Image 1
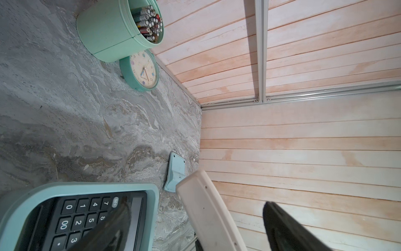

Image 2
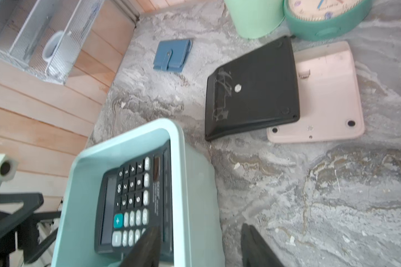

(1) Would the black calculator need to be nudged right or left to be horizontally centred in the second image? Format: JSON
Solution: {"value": "right"}
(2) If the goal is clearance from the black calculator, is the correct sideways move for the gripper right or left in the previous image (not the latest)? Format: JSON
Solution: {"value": "right"}
